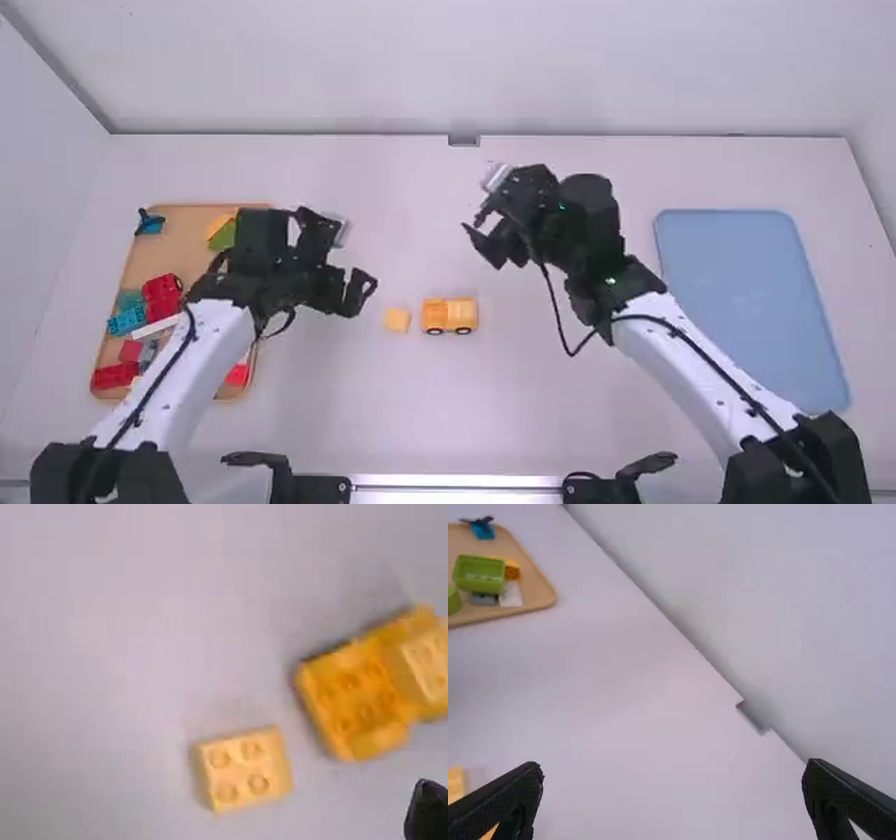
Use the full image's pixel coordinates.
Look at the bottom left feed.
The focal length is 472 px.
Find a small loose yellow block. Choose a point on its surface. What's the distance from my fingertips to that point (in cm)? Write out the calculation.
Where the fingertips would meet: at (177, 810), depth ~ 9.5 cm
Small loose yellow block: at (244, 768), depth ~ 22.4 cm
Ahead = object depth - fingertip depth = 22.4 - 9.5 = 12.9 cm
Right of the fingertips ~ 3.2 cm
Down from the fingertips ~ 2.7 cm
Straight-line distance = sqrt(ahead**2 + right**2 + down**2) = sqrt(12.9**2 + 3.2**2 + 2.7**2) = 13.6 cm
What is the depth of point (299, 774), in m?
0.249
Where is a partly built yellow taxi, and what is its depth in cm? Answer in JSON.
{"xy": [358, 695], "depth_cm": 24.2}
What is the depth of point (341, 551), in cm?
28.4
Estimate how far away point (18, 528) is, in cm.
24.3
